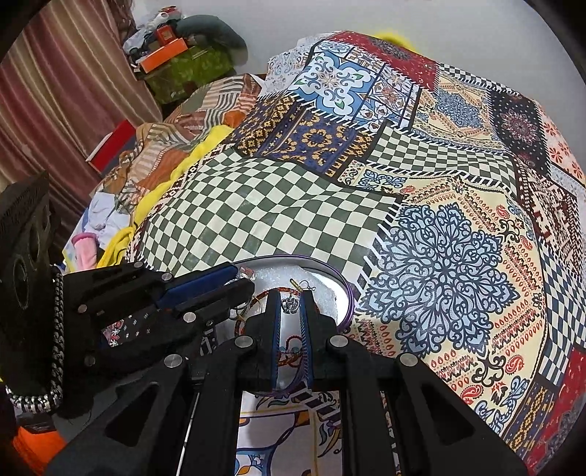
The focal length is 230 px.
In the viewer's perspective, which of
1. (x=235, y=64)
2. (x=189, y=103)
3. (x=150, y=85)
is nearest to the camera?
(x=189, y=103)

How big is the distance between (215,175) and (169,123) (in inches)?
27.19

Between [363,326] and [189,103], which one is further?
[189,103]

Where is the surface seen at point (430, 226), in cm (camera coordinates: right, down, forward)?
(12.0, -1.3, 15.9)

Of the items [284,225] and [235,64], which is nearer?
[284,225]

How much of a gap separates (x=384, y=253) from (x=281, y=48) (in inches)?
57.17

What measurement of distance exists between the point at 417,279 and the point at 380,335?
50mm

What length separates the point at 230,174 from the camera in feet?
0.806

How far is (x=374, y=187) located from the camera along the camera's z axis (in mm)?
221

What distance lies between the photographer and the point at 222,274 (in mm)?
142

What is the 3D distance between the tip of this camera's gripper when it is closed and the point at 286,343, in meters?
0.031

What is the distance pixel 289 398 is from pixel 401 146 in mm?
322

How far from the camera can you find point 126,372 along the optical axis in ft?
0.227

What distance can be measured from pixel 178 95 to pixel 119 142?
57.8cm

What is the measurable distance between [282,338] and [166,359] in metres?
0.089

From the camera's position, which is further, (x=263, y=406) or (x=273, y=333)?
(x=263, y=406)

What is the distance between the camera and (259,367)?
0.228 ft

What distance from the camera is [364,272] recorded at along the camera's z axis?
0.164 meters

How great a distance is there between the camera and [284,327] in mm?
145

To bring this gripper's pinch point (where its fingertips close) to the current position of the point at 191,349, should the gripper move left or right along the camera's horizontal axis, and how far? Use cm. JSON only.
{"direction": "left", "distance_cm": 4.6}

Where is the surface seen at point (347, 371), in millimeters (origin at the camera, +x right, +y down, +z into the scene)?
(20, 42, 62)

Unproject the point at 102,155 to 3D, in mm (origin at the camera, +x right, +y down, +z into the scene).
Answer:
(-843, -401, 728)

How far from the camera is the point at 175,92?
3.541ft

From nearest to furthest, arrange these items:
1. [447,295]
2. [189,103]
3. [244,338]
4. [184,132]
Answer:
1. [244,338]
2. [447,295]
3. [184,132]
4. [189,103]

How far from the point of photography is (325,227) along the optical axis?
189 mm

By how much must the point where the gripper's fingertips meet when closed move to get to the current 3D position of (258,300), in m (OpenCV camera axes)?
(-0.021, 0.006, 0.029)

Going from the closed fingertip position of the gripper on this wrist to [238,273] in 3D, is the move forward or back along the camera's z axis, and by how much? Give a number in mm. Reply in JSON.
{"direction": "forward", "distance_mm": 25}
